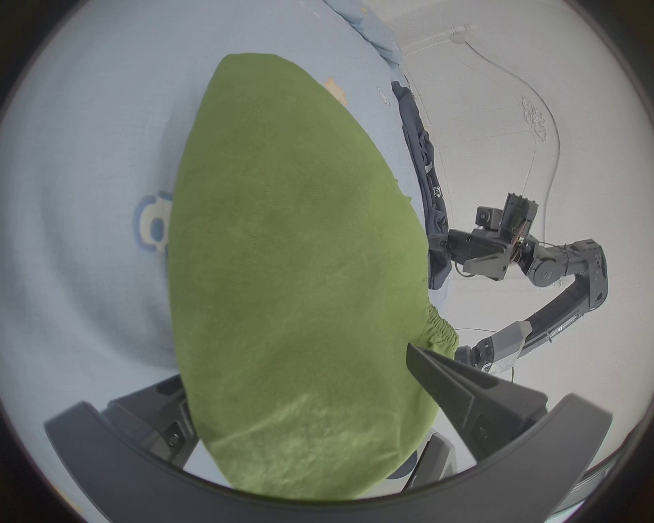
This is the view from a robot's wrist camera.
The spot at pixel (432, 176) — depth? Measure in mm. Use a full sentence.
The distance between the lens and the spot at pixel (432, 176) is 448 mm.
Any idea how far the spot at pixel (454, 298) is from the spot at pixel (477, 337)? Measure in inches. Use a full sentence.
The real-world distance between the spot at pixel (454, 298) and the spot at pixel (477, 337) is approximately 8.1 in.
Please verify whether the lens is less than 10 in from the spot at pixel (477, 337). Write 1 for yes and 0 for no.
0
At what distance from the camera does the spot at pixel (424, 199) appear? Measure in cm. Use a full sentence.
In this image, the depth of the spot at pixel (424, 199) is roughly 37.8 cm.
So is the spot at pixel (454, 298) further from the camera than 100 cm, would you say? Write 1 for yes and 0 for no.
0
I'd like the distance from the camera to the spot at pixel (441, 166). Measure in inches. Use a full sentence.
Seen from the camera, the spot at pixel (441, 166) lies at a depth of 26.1 in.
